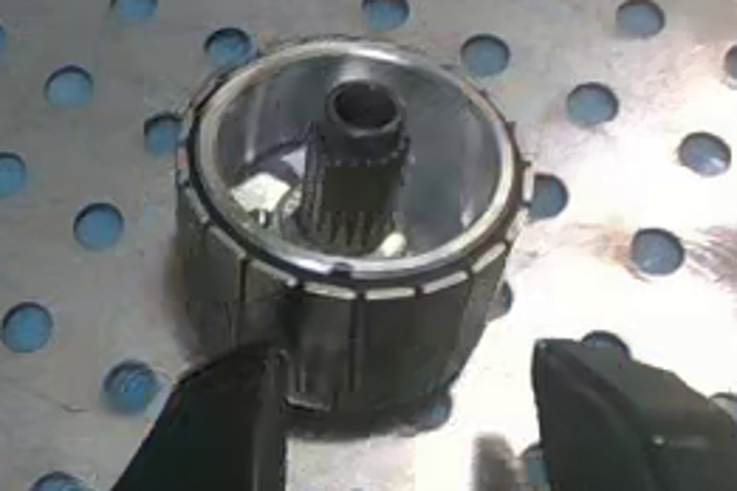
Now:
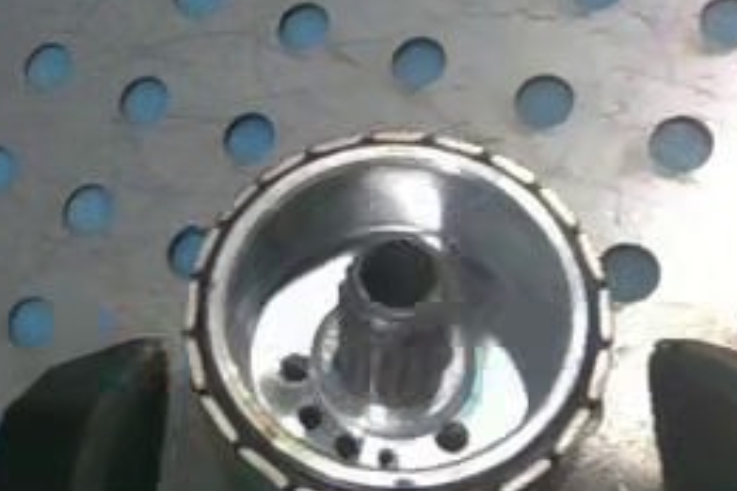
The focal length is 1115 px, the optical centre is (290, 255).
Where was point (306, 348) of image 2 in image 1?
[272, 206]
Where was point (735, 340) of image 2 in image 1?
[624, 260]
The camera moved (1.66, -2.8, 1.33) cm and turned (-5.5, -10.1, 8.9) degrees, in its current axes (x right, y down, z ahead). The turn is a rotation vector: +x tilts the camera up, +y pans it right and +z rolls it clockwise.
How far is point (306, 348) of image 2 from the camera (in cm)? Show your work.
In image 1: (272, 206)
Lens distortion: small
With the camera's turn undone = (272, 206) rotated by (5.5, 10.1, -8.9) degrees = (454, 85)
Parallax in y = 85 - 348 = -263 px
Pixels from centre = 85 - 255 = -170 px
Depth = (focal length * move down - pixels from centre * move ahead) / parallax = (1115 * (-2.8) - (-170) * 1.33) / (-263) = (-3122 - (-226.1)) / (-263) = -2895.9 / (-263) = 11.0 cm
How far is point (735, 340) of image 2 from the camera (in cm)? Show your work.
In image 1: (624, 260)
Lens distortion: small
With the camera's turn undone = (624, 260) rotated by (5.5, 10.1, -8.9) degrees = (843, 77)
Parallax in y = 77 - 340 = -263 px
Pixels from centre = 77 - 255 = -178 px
Depth = (focal length * move down - pixels from centre * move ahead) / parallax = (1115 * (-2.8) - (-178) * 1.33) / (-263) = (-3122 - (-236.74)) / (-263) = -2885.26 / (-263) = 11.0 cm
